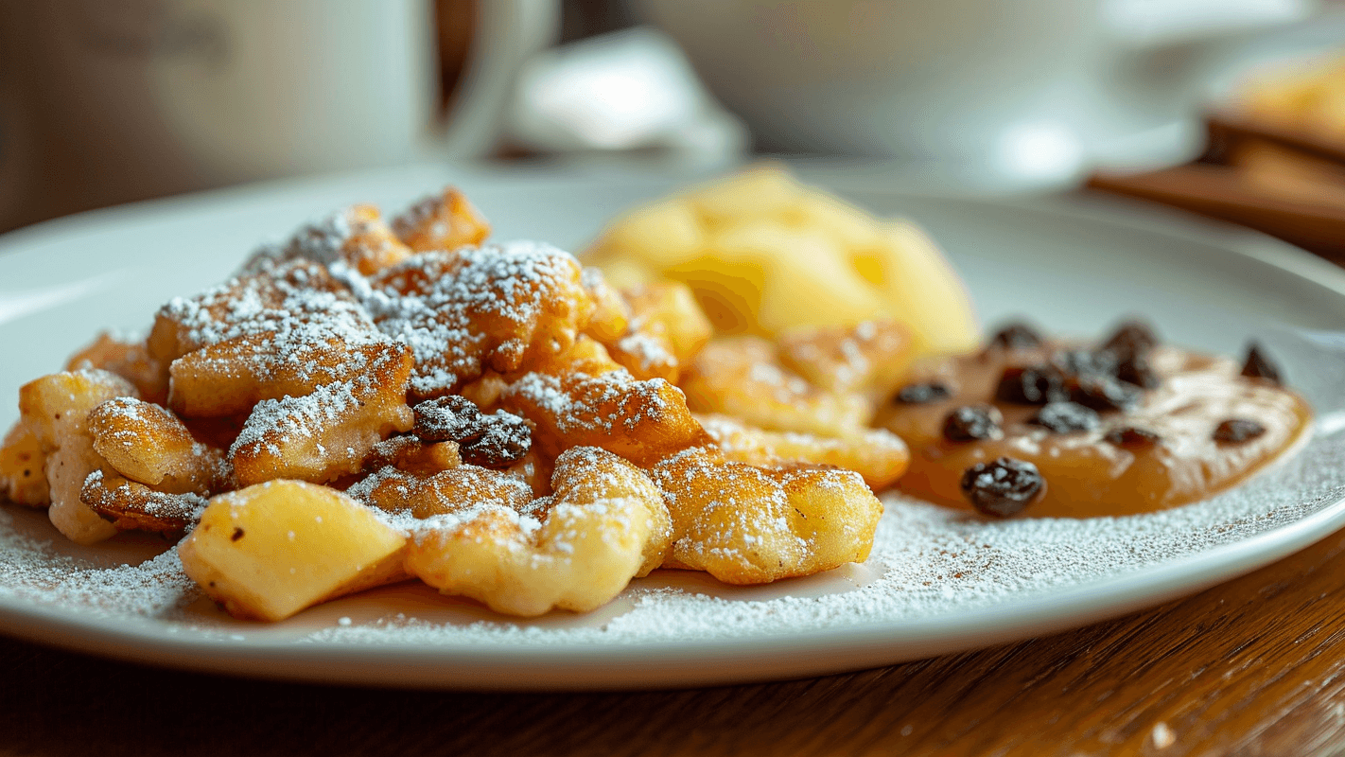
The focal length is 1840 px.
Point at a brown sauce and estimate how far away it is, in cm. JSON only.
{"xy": [1106, 448], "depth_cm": 32.4}
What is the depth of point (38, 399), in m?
0.296
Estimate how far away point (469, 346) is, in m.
0.296
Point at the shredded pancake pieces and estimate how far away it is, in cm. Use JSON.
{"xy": [451, 425], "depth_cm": 28.8}
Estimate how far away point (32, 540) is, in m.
0.289
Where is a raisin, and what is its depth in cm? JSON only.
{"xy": [474, 431], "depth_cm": 28.9}
